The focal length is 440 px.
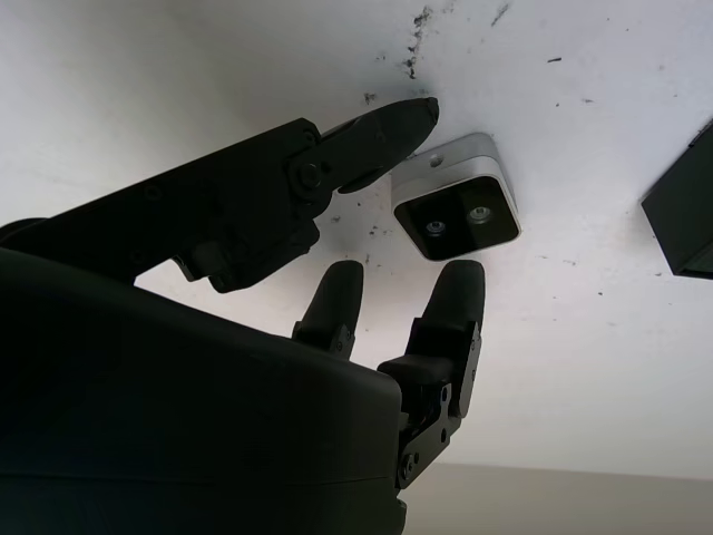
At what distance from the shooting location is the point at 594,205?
194mm

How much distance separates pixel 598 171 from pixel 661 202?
0.086ft

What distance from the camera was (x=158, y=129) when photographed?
0.178 metres

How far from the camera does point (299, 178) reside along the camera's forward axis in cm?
9.6

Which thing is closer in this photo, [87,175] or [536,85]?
[536,85]

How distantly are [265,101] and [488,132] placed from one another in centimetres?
8.5

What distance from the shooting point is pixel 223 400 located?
0.198 ft

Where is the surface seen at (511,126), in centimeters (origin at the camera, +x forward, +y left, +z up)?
(16.4, -5.5, 5.3)

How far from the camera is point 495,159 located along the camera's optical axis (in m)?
0.163

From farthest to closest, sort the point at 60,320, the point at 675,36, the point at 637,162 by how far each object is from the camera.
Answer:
the point at 637,162 → the point at 675,36 → the point at 60,320

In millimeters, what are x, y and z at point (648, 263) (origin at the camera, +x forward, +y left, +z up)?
(226, -147, 3)

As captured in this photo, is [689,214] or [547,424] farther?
[547,424]

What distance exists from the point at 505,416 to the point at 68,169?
1.377 ft

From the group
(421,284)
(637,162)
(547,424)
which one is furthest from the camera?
(547,424)

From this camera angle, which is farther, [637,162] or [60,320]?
[637,162]

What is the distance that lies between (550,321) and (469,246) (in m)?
0.132

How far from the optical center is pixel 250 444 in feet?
0.208

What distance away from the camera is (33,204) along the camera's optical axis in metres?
0.220

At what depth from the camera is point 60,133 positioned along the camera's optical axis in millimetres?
182

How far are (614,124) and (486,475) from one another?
58.3cm

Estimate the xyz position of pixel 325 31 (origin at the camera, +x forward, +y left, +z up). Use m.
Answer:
(0.141, 0.013, 0.077)

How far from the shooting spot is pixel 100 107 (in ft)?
0.559

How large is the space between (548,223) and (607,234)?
0.101 feet
